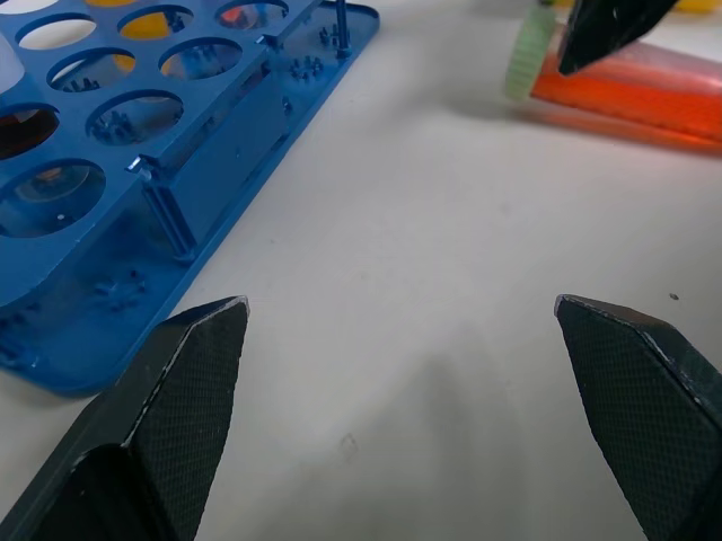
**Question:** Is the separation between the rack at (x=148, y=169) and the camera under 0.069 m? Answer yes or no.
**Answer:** No

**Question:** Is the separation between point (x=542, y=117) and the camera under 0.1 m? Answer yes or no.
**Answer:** No

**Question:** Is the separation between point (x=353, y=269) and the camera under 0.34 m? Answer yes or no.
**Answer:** Yes

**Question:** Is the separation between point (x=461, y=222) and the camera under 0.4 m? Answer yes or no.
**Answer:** Yes

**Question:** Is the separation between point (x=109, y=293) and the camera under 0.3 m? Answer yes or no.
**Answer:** Yes

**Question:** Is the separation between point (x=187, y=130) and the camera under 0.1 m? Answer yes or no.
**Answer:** No

